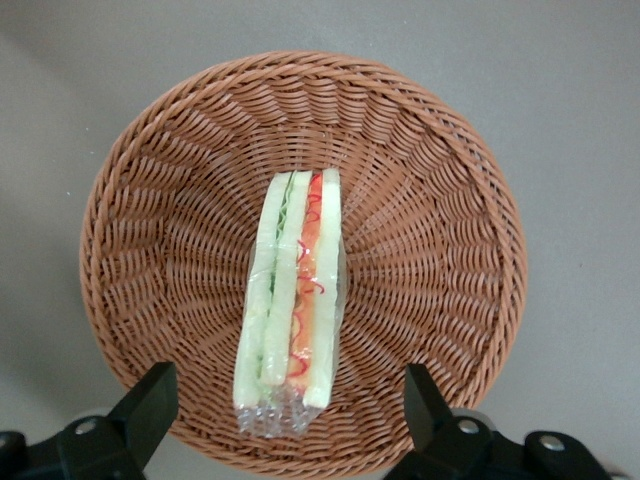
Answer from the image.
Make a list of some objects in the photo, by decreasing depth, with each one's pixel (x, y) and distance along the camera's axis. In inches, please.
brown wicker basket: [435, 247], 11.4 in
wrapped sandwich: [287, 352], 7.7 in

